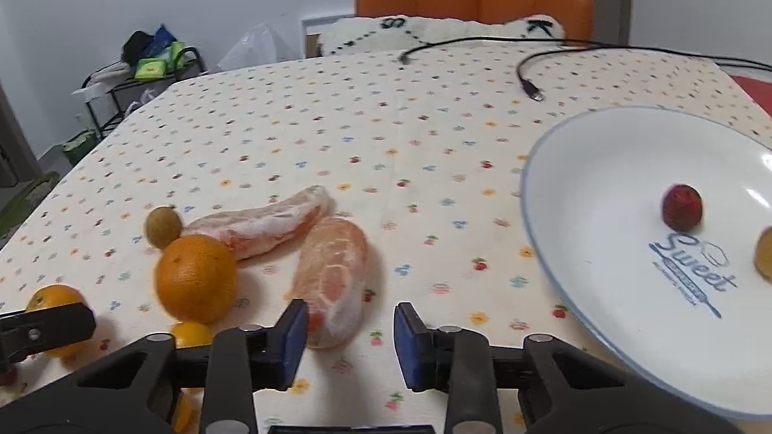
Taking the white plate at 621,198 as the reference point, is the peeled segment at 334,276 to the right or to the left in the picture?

Left.

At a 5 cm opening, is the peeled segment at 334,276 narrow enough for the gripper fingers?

Yes.

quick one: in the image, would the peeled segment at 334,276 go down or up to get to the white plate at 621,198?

Up.

